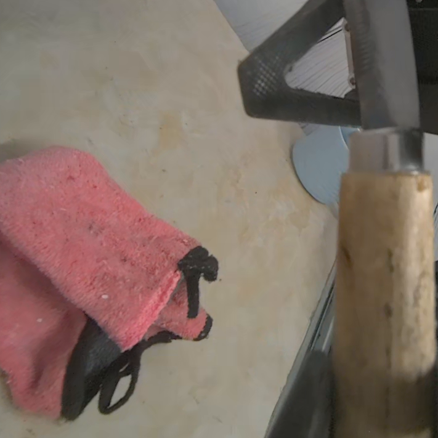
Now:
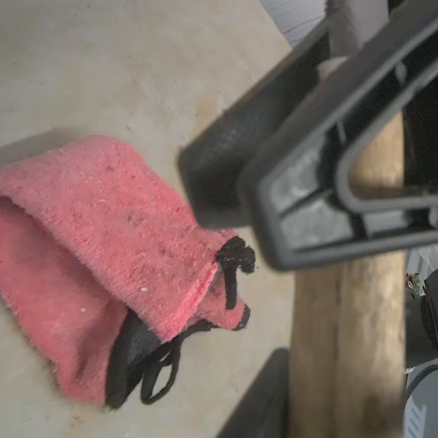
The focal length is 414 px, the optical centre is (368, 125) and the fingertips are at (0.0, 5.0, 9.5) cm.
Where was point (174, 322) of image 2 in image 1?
[135, 329]
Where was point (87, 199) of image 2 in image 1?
[47, 207]
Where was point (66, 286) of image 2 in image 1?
[22, 296]
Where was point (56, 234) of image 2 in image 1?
[15, 241]
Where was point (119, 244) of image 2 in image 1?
[80, 252]
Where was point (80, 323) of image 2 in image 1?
[36, 334]
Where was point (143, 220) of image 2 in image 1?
[104, 229]
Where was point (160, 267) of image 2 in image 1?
[121, 274]
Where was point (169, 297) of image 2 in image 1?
[130, 304]
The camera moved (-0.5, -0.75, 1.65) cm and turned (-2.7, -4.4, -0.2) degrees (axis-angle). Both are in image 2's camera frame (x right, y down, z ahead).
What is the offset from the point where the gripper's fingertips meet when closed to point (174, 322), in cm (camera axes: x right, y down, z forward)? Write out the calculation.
Match in image 1: (135, 329)
Lens distortion: small
Corrected for the turn = (135, 329) rotated by (2.7, 4.4, 0.2) degrees = (179, 297)
Disparity in y = 297 − 322 = -25 px
Pixels from centre = 297 − 125 = 172 px
Depth = (focal length × move down − pixels from centre × move ahead) ÷ disparity = (414 × (-0.75) − 172 × 1.65) ÷ (-25) = (-310.5 − 283.8) ÷ (-25) = -594.3 ÷ (-25) = 23.8 cm
Right of the camera ≈ -11.2 cm
Down from the camera ≈ 10.6 cm
From the fingertips = (right, down, depth) − fingertips = (-11.2, 10.6, 23.8) − (0.0, 5.0, 9.5) = (-11.2, 5.6, 14.3) cm
Between the fingers? no
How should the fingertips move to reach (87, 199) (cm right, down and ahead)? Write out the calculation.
Match in image 1: (47, 207)
Lens distortion: small
Corrected for the turn = (47, 207) rotated by (2.7, 4.4, 0.2) degrees = (97, 182)
Disparity in y = 182 − 199 = -17 px
Pixels from centre = 182 − 125 = 57 px
Depth = (focal length × move down − pixels from centre × move ahead) ÷ disparity = (414 × (-0.75) − 57 × 1.65) ÷ (-17) = (-310.5 − 94.05) ÷ (-17) = -404.55 ÷ (-17) = 23.8 cm
Right of the camera ≈ -16.3 cm
Down from the camera ≈ 4.0 cm
From the fingertips = (right, down, depth) − fingertips = (-16.3, 4.0, 23.8) − (0.0, 5.0, 9.5) = (-16.3, -1.0, 14.3) cm
Between the fingers? no
